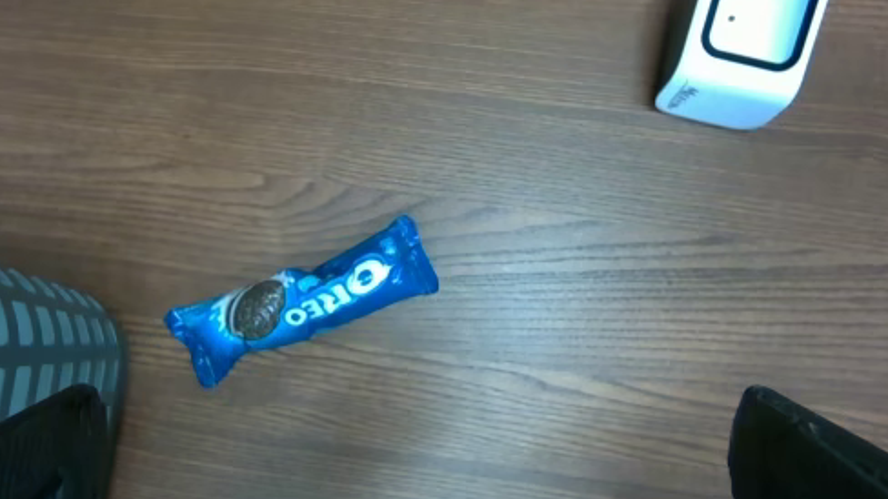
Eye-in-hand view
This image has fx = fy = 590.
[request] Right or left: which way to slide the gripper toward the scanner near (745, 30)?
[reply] right
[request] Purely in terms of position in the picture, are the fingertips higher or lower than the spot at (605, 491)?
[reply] higher
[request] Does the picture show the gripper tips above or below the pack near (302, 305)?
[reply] below
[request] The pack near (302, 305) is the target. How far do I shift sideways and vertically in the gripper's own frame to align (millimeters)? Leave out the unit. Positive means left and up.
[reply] 78, -175
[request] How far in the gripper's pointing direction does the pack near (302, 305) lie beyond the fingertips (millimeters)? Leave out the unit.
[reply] 280
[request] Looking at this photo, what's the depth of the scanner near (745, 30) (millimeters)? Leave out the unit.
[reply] 424
